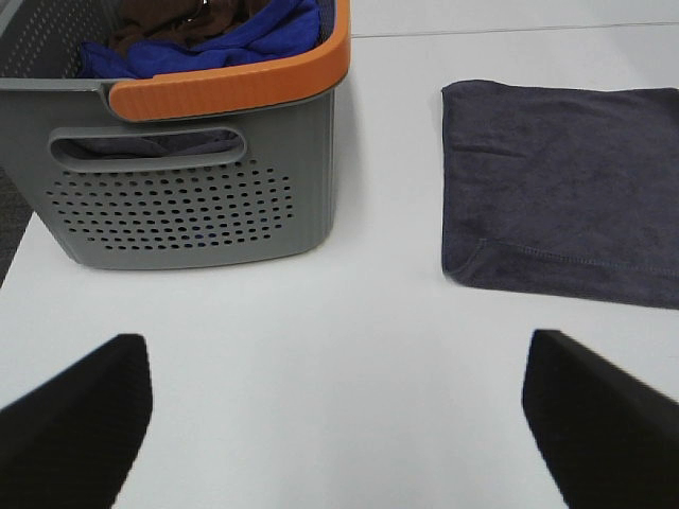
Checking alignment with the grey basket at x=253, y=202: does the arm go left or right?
Left.
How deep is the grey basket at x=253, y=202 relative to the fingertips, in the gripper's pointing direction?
Approx. 10.5 inches.
